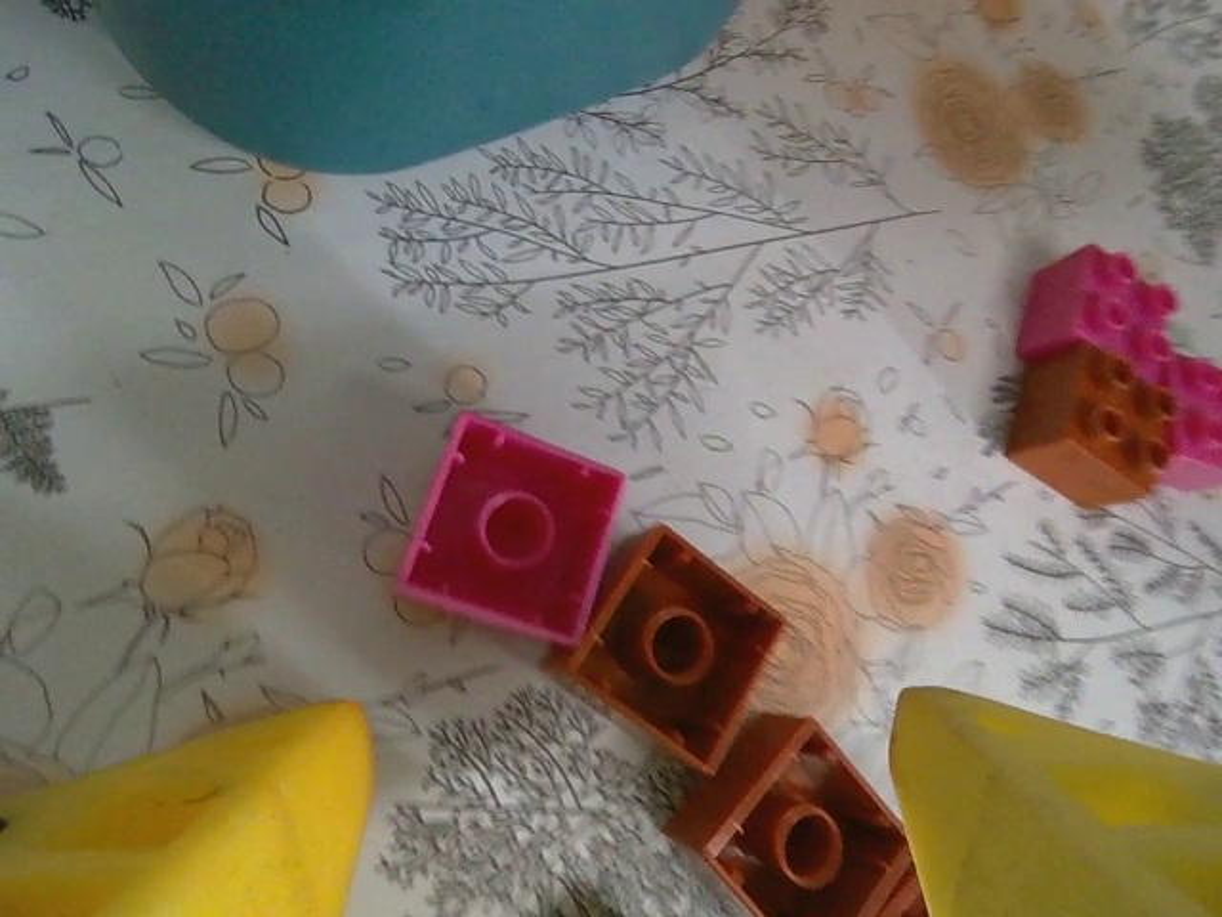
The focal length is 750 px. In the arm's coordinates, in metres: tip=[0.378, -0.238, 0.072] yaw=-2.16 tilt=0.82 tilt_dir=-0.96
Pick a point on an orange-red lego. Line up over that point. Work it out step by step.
Orange-red lego: pixel (673, 644)
Going straight down, the gripper lands at: (531, 717)
Offset right in the picture ~ 0.023 m
Offset up in the picture ~ 0.013 m
Picture right, in the arm's axes = (cos(yaw), sin(yaw)) = (cos(-2.16), sin(-2.16)) = (-0.556, -0.831)
Picture up, in the arm's axes = (-sin(yaw), cos(yaw)) = (0.831, -0.556)
Move = offset right * picture right + offset up * picture up = 0.023 * (-0.556, -0.831) + 0.013 * (0.831, -0.556) = (-0.002, -0.026) m
Target = tip + move = (0.378, -0.238) + (-0.002, -0.026) = (0.376, -0.264) m
Distance to move = sqrt((-0.002)**2 + (-0.026)**2) = 0.026 m
Lined up to begin with (within 0.02 m)? 0.026 >= 0.02, so no
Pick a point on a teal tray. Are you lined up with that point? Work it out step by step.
Teal tray: pixel (401, 67)
Going straight down, the gripper lands at: (531, 717)
Offset right in the picture ~ -0.035 m
Offset up in the picture ~ 0.097 m
Picture right, in the arm's axes = (cos(yaw), sin(yaw)) = (cos(-2.16), sin(-2.16)) = (-0.556, -0.831)
Picture up, in the arm's axes = (-sin(yaw), cos(yaw)) = (0.831, -0.556)
Move = offset right * picture right + offset up * picture up = -0.035 * (-0.556, -0.831) + 0.097 * (0.831, -0.556) = (0.100, -0.025) m
Target = tip + move = (0.378, -0.238) + (0.100, -0.025) = (0.478, -0.263) m
Distance to move = sqrt(0.100**2 + (-0.025)**2) = 0.103 m
Lined up (within 0.02 m)? 0.103 >= 0.02, so no
